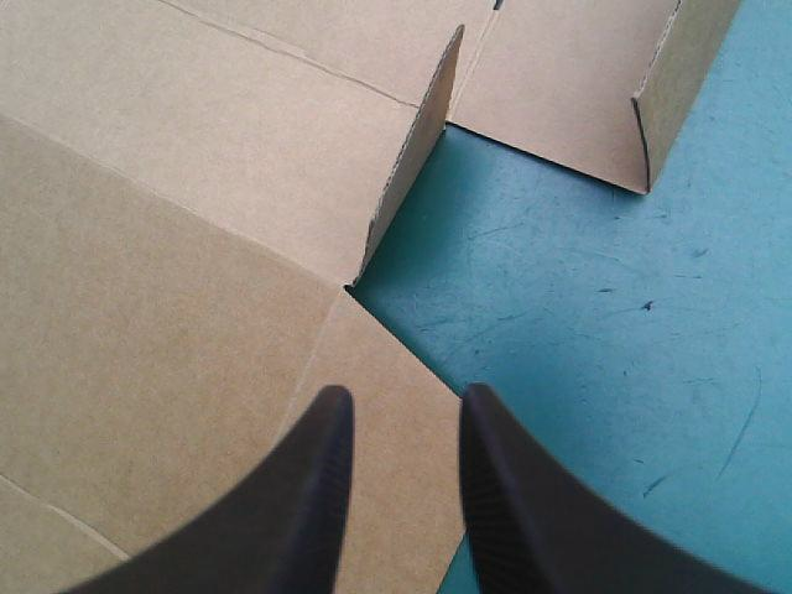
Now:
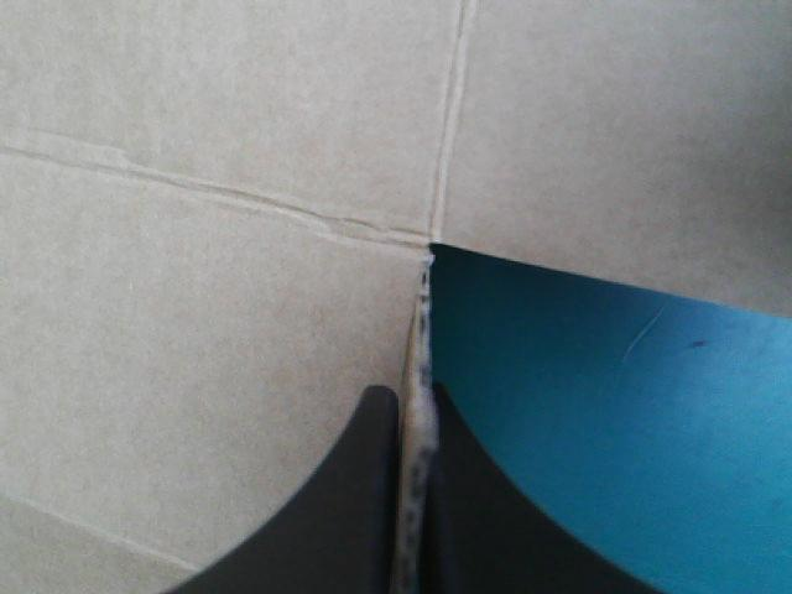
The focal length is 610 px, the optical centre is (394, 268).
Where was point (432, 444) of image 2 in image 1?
on the gripper
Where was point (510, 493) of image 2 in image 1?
on the gripper
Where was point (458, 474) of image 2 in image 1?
on the gripper
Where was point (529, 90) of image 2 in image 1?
out of view
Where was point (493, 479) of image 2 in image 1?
on the gripper
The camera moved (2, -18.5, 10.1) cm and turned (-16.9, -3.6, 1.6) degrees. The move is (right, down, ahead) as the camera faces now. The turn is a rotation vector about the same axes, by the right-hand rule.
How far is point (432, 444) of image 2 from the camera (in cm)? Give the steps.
Same point in image 1: it moves with the camera, so can't triangulate
Depth by eye ≈ 9.3 cm
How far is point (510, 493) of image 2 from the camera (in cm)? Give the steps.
Same point in image 1: it moves with the camera, so can't triangulate
Depth by eye ≈ 8.1 cm
